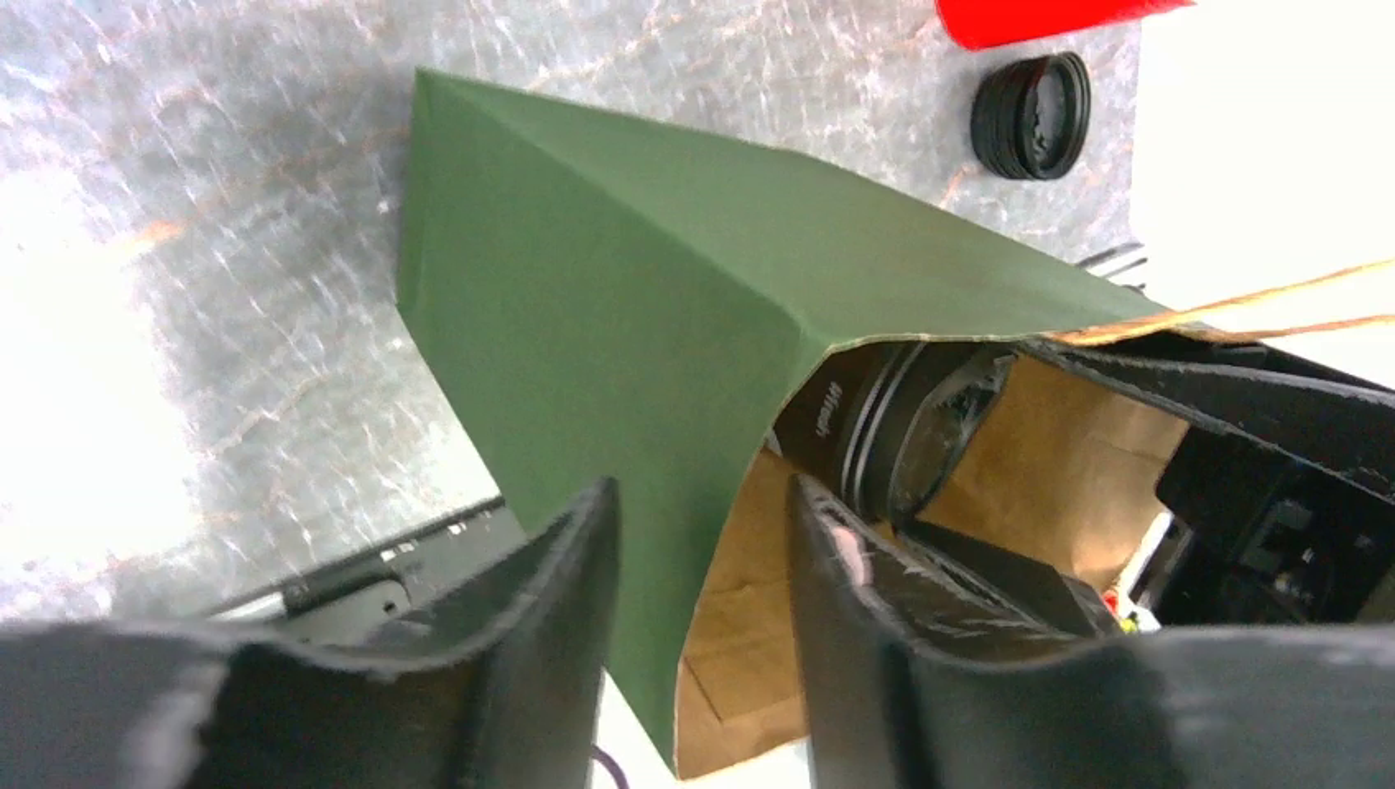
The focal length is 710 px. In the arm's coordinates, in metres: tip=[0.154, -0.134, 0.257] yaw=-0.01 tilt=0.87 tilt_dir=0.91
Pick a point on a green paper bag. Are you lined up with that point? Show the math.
Green paper bag: at (652, 262)
Going straight down, the gripper lands at: (699, 485)
Gap right in the image: about 0.003 m
Gap up in the image: about 0.045 m
Image right, in the arm's axes = (cos(yaw), sin(yaw)) = (cos(-0.01), sin(-0.01)) = (1.000, -0.010)
Image up, in the arm's axes = (-sin(yaw), cos(yaw)) = (0.010, 1.000)
Move = gap right * image right + gap up * image up = 0.003 * (1.000, -0.010) + 0.045 * (0.010, 1.000) = (0.003, 0.045) m
New position = tip + move = (0.154, -0.134) + (0.003, 0.045) = (0.157, -0.089) m
Distance to move = sqrt(0.003^2 + 0.045^2) = 0.045 m
Lined up (within 0.02 m)? 0.045 >= 0.02, so no
